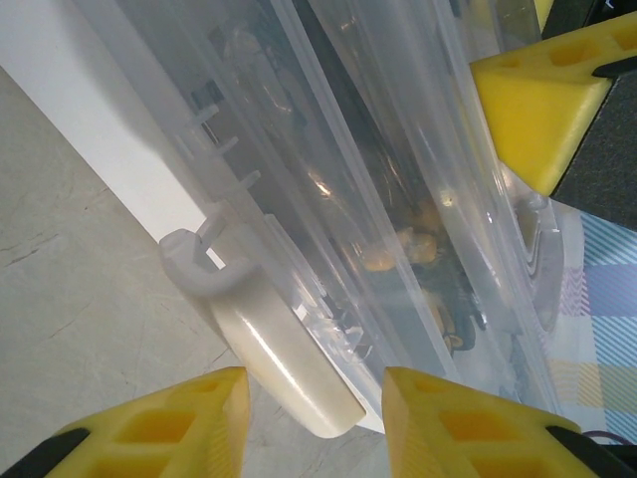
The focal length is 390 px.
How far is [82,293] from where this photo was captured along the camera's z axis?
0.457 feet

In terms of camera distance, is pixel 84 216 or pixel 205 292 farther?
pixel 84 216

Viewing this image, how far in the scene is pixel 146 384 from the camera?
0.506ft

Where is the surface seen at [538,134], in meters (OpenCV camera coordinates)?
(0.059, -0.028, 0.101)

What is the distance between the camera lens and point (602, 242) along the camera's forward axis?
0.598 m

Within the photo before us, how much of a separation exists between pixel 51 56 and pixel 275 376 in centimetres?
13.7

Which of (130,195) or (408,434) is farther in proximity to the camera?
(130,195)

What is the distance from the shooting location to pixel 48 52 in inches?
5.39

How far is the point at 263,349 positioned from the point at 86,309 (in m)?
0.089

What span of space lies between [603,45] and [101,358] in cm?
18.1

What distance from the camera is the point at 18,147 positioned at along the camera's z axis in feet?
0.420

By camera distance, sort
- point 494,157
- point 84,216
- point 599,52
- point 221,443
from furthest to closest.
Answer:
1. point 84,216
2. point 494,157
3. point 599,52
4. point 221,443

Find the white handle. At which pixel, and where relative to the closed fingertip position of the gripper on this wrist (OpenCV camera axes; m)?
(279, 349), offset (-0.008, -0.011, -0.007)

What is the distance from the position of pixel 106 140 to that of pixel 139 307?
0.216 ft

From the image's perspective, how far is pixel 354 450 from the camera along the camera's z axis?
0.833 feet

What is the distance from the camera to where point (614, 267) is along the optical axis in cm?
59.9

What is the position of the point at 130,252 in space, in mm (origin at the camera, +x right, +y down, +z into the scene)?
(-72, 5, 154)

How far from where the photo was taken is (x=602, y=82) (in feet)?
0.286
